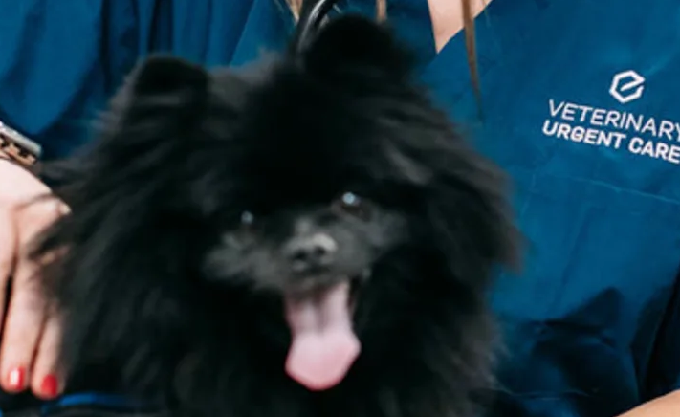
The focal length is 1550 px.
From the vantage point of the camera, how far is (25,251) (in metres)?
0.97

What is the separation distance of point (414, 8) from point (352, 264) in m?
0.37

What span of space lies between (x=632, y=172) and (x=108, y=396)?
0.41 m

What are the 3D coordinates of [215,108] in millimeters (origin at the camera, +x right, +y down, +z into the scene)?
(-73, -59, 927)

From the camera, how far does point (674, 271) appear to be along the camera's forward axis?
1124mm

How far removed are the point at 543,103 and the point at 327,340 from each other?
0.33 metres

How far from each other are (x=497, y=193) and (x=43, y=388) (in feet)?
0.98

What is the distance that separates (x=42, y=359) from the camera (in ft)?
3.17

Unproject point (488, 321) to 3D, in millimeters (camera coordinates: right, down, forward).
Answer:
(95, 73, 996)

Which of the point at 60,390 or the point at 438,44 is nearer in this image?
the point at 60,390

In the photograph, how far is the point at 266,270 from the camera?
34.7 inches

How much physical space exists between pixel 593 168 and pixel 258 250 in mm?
327

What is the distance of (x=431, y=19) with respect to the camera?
1.20 meters

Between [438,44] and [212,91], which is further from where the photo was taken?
[438,44]

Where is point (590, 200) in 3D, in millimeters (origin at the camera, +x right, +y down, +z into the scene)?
(181, -6, 1117)

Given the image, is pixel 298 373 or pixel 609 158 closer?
pixel 298 373

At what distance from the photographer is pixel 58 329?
96 centimetres

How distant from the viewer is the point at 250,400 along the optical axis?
3.06 feet

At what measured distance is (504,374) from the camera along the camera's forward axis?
1.10 m

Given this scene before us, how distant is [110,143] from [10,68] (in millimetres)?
280

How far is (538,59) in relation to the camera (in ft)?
3.82
